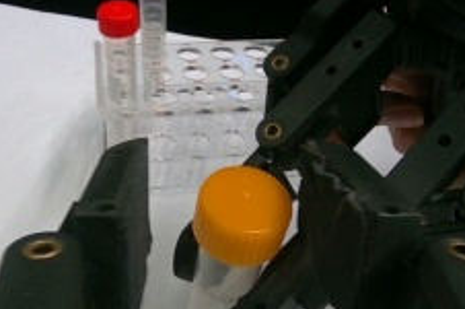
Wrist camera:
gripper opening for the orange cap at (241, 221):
1.9cm
